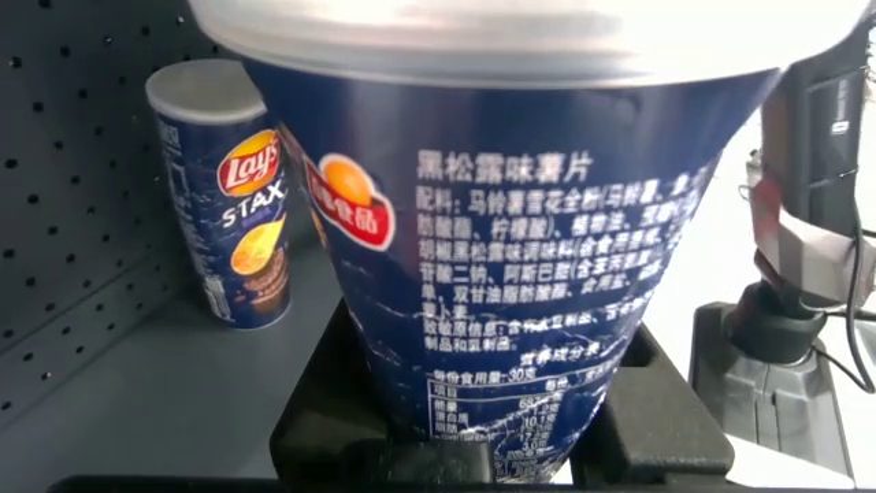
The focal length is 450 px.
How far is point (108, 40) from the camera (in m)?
0.267
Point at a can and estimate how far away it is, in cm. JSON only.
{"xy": [226, 170], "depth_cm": 27.5}
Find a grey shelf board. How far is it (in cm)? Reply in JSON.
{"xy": [166, 411], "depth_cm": 31.8}
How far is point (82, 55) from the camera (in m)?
0.255
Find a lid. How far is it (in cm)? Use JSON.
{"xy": [201, 91], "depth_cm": 26.0}
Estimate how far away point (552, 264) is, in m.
0.045
